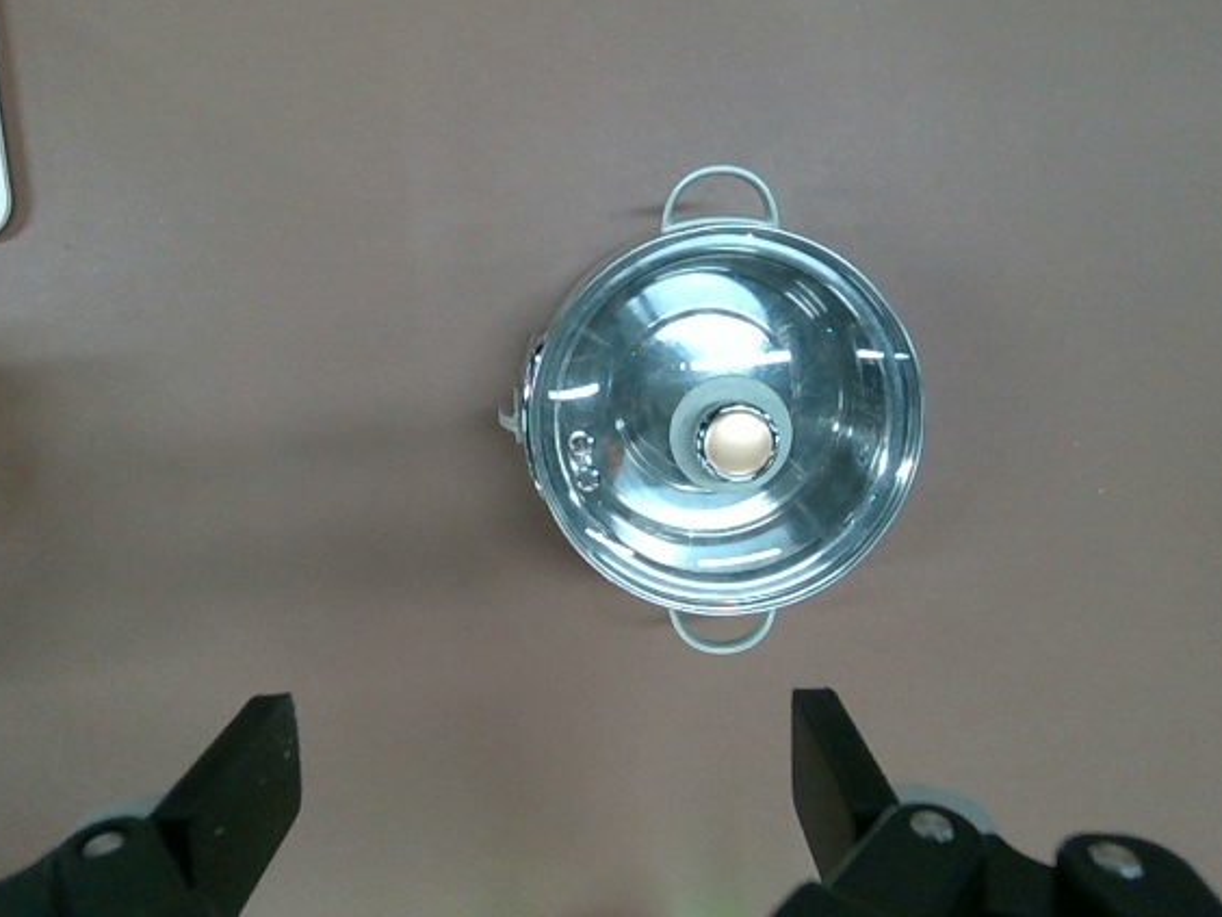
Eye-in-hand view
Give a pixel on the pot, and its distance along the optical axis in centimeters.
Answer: 724,438, 46 centimeters
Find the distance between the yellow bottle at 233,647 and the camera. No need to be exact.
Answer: Yellow bottle not found
